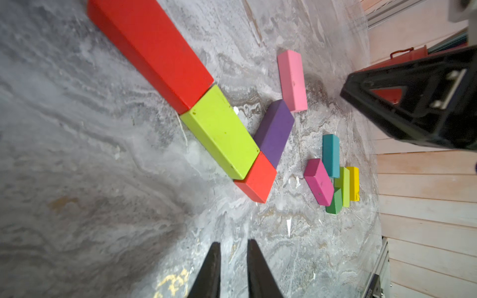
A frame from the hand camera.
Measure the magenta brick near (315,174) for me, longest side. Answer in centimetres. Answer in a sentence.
Lengthwise, the magenta brick near (315,174) comes in at around 6.4 centimetres.
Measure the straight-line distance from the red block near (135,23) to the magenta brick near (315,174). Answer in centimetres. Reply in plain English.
Straight-line distance, the red block near (135,23) to the magenta brick near (315,174): 20.7 centimetres.
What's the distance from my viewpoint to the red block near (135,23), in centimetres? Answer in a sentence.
The red block near (135,23) appears at a camera distance of 8.1 centimetres.
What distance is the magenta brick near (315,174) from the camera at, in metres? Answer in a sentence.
Looking through the camera, the magenta brick near (315,174) is about 0.201 metres away.
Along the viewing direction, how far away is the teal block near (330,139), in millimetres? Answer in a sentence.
The camera sees the teal block near (330,139) at a depth of 248 millimetres.
